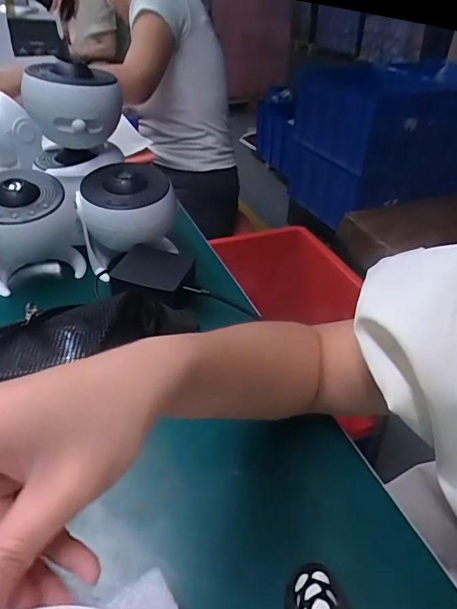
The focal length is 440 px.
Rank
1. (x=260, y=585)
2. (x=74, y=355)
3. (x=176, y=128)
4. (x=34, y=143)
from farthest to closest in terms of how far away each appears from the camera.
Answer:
(x=176, y=128) > (x=34, y=143) > (x=74, y=355) > (x=260, y=585)

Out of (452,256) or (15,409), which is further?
(452,256)

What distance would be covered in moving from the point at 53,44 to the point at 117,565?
5.059 feet

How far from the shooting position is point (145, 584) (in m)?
0.244

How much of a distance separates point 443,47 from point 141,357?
254.6 cm

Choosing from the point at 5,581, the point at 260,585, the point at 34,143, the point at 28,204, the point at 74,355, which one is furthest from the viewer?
the point at 34,143

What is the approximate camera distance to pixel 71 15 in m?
2.016

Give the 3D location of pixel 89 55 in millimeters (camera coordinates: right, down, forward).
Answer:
(-712, -1276, 2239)

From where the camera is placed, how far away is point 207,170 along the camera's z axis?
3.712ft

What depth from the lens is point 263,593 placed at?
0.934ft

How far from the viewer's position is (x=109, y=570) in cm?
28.5

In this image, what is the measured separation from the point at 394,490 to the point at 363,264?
1.355m

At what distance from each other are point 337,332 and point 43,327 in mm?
258

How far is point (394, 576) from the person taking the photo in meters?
0.292

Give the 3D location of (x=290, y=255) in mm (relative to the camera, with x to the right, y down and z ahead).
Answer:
(144, -114, 1024)

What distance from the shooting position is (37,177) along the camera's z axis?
1.736 ft

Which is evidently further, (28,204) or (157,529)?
(28,204)

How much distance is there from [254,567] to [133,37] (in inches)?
43.32

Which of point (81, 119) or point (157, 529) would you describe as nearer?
point (157, 529)

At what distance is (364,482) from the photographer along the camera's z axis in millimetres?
328

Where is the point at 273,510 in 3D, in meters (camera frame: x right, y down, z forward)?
(0.033, 0.150, 0.320)

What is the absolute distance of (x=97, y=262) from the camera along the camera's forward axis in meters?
0.558

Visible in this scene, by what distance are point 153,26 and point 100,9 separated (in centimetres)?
112.7
